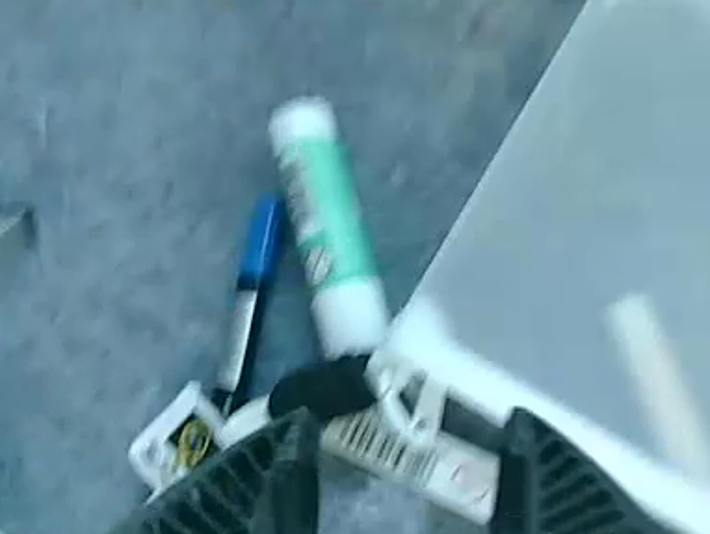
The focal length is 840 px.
Q: Depth estimate for pixel (467,471), please. A rough figure will do.
A: Around 9 in.
Q: Pick the nearer of pixel (387,134) and the barcoded tag at pixel (402,460).
A: The barcoded tag at pixel (402,460).
Q: Estimate how far pixel (65,486) lies from the barcoded tag at pixel (402,460) in the physical scene. A rough figure will do.
A: Around 4 in.
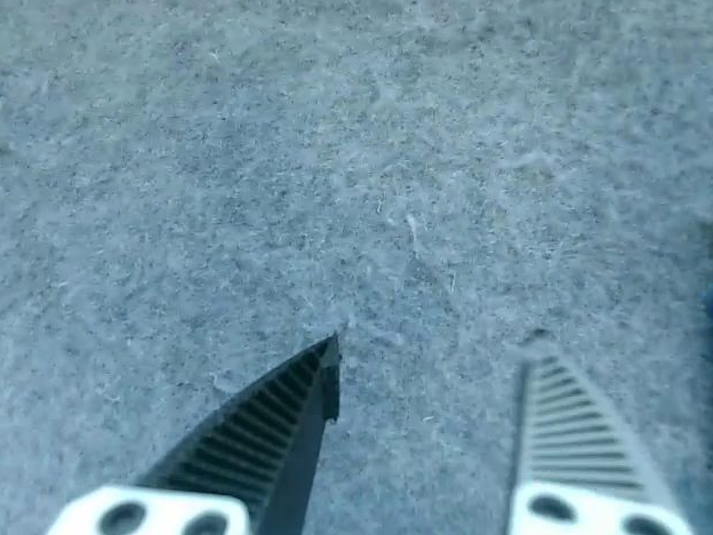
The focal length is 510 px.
Q: Depth estimate for the bare grey tabletop at pixel (337,132), please. A rough figure will do.
A: Around 8 in.
Q: Pick the nearer of pixel (62,86) and pixel (366,300).
A: Pixel (366,300).
Q: Estimate how far the bare grey tabletop at pixel (337,132) lies from pixel (127,416) in the physical scene. A rough figure will do.
A: Around 5 in.
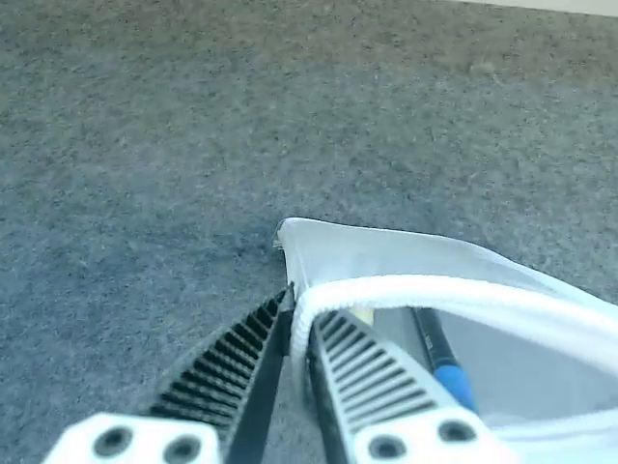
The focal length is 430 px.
Q: Depth estimate for pixel (274,131), please. A rough figure will do.
A: Around 14 in.
Q: Pick the nearer of pixel (392,169) and pixel (165,418).
A: Pixel (165,418).
Q: Estimate how far pixel (235,262) lies from pixel (70,405) in the physical scene. A rough figure will do.
A: Around 5 in.
